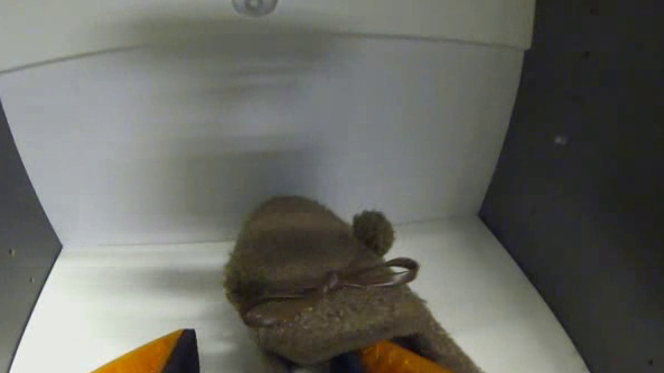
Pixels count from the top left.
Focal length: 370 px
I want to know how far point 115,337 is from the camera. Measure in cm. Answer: approximately 16.4cm
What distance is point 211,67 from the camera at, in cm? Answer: approximately 16.9cm
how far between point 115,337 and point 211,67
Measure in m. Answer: approximately 0.179m
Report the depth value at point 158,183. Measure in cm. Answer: approximately 20.3cm
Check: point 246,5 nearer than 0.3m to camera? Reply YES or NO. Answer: YES
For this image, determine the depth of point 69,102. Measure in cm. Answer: approximately 15.8cm
